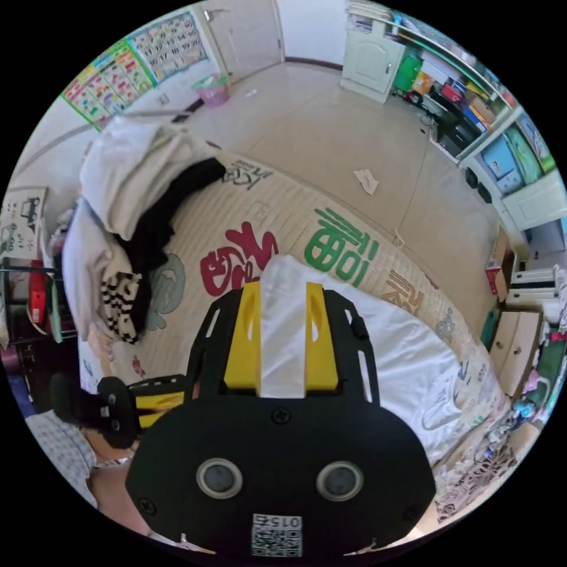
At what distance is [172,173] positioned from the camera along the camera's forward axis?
0.512 feet

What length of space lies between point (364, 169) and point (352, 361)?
0.930 meters

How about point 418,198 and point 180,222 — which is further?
point 418,198

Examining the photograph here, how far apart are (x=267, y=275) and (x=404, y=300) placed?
19.5cm

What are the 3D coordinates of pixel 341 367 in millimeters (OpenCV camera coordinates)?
(25, 34, 63)

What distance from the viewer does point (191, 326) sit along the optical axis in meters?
0.209

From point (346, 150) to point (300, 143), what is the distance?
0.245m

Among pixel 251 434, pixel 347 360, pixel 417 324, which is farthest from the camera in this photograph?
pixel 417 324

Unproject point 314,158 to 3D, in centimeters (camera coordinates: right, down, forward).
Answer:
(16.2, -63.3, 67.1)

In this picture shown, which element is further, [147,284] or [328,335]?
[147,284]

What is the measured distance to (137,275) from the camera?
0.565ft

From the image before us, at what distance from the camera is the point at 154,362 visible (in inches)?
8.46

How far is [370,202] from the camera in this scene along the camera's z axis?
64.0 centimetres

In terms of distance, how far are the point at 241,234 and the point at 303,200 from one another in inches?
3.78

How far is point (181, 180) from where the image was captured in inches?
6.92

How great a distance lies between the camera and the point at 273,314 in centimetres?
20.3

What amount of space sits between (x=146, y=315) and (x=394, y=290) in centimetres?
38.1

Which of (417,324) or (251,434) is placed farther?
(417,324)

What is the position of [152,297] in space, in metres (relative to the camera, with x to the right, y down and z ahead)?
(-0.208, 0.016, 0.220)

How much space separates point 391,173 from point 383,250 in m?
0.805

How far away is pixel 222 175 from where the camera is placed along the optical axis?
211 mm

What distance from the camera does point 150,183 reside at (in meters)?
0.135

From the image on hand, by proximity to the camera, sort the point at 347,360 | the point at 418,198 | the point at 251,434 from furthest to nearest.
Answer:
the point at 418,198 → the point at 347,360 → the point at 251,434
